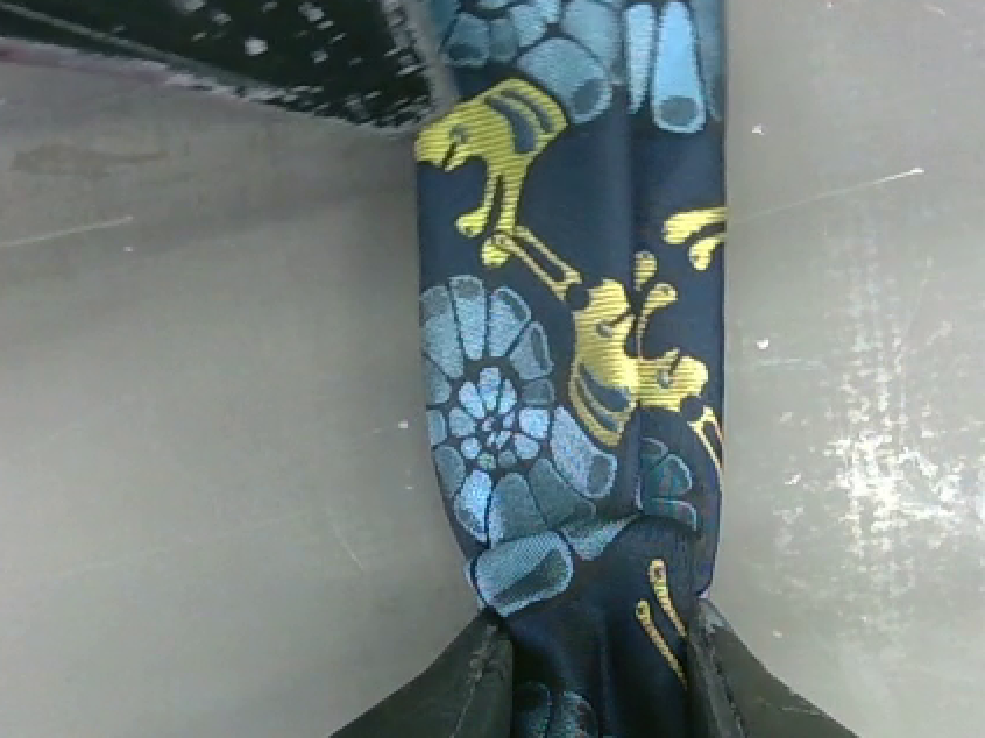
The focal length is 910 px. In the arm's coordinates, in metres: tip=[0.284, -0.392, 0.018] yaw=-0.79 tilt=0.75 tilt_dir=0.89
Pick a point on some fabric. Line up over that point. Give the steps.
Fabric: pixel (571, 180)
Going straight down, the gripper lands at: (602, 623)
Gap right in the image ≈ -0.002 m
Gap up in the image ≈ 0.067 m
Image right, in the arm's axes = (cos(yaw), sin(yaw)) = (cos(-0.79), sin(-0.79)) = (0.704, -0.710)
Image up, in the arm's axes = (-sin(yaw), cos(yaw)) = (0.710, 0.704)
Move = gap right · image right + gap up · image up = -0.002 · (0.704, -0.710) + 0.067 · (0.710, 0.704) = (0.046, 0.049) m
New position = tip + move = (0.284, -0.392) + (0.046, 0.049) = (0.330, -0.343) m
Length of the move = √(0.046² + 0.049²) = 0.067 m
Already lined up (within 0.02 m)? 0.067 ≥ 0.02, so no
